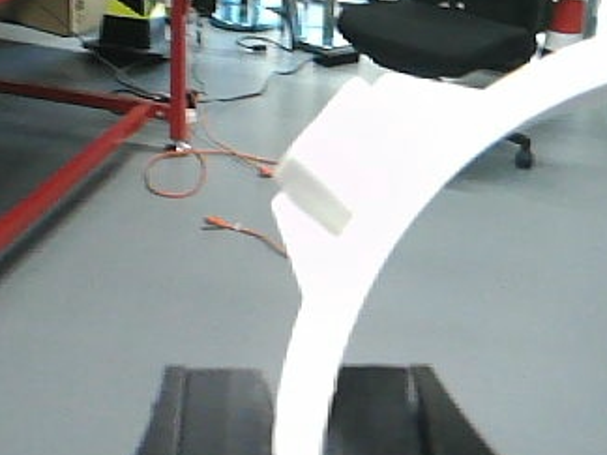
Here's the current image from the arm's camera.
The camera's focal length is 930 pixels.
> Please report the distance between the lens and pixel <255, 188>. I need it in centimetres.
263.8 cm, roughly.
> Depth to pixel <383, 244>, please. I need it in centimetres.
About 9.8 cm.
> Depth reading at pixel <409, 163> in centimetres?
The depth is 10.1 cm.
